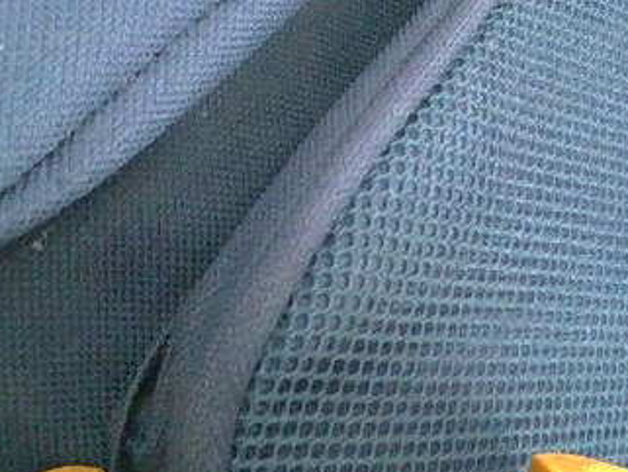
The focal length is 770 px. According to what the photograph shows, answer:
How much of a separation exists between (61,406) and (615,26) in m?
0.104

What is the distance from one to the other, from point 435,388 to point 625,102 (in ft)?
0.207

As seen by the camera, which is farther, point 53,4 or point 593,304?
point 593,304

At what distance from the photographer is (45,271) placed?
0.314 feet

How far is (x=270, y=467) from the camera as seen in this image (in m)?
0.084

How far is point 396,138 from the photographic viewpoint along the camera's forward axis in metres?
0.101

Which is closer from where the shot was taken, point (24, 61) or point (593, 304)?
point (24, 61)

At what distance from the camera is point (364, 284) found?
94mm

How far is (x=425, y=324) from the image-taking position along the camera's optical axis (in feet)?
0.332

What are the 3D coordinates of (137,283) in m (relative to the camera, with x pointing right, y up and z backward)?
(-0.025, -0.007, -0.111)

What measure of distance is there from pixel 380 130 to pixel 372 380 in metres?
0.033

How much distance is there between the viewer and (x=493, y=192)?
0.360 feet

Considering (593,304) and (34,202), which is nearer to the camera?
(34,202)

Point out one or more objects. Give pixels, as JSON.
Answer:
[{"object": "mesh pocket", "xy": [568, 239]}]

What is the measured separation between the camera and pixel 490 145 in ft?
0.359

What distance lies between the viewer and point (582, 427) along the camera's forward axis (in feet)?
0.362

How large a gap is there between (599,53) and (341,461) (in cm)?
8.0

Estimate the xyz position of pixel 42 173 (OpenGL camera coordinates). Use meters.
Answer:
(-0.031, 0.007, -0.086)
